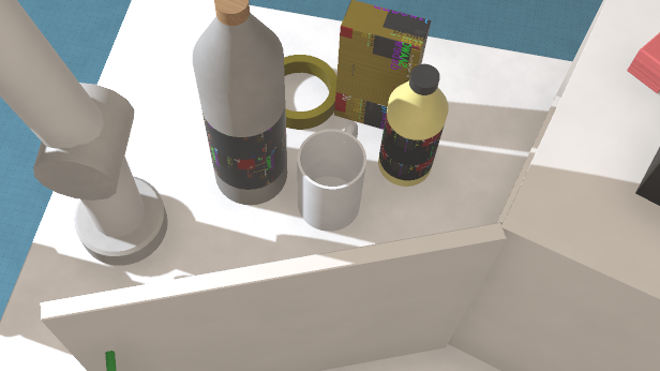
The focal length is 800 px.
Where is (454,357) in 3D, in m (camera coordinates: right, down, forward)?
(0.135, 0.187, 0.873)

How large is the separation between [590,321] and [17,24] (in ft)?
1.702

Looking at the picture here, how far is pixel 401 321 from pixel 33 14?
1864mm

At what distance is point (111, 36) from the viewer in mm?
2228

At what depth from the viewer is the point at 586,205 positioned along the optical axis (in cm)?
63.3

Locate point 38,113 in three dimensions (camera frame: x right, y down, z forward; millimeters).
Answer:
(-247, -61, 667)

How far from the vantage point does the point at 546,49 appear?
7.381 feet

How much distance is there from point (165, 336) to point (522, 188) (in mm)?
314

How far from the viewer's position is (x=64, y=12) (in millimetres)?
2265

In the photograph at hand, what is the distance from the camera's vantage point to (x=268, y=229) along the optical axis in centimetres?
93.6

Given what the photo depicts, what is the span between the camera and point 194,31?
42.10 inches

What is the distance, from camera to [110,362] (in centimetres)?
65.9

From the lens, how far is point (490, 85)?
104.2 centimetres

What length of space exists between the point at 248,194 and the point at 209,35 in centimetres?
24.6

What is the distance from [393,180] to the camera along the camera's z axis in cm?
96.4

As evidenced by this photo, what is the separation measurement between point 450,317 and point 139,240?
13.90 inches

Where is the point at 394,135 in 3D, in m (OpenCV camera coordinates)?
(0.071, -0.055, 0.885)
